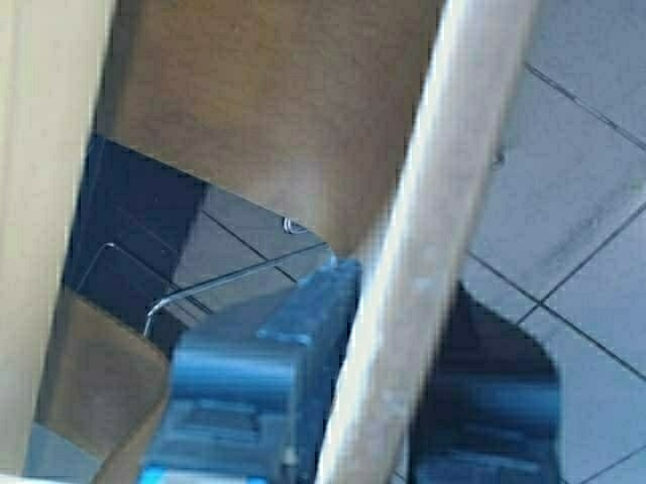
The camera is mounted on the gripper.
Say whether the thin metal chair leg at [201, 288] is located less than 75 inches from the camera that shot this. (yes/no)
yes
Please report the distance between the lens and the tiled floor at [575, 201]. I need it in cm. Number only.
80.8
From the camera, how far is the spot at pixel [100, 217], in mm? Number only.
1174
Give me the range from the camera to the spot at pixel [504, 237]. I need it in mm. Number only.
871
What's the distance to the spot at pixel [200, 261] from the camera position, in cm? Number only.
113.6
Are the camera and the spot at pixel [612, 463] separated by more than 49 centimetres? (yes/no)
yes
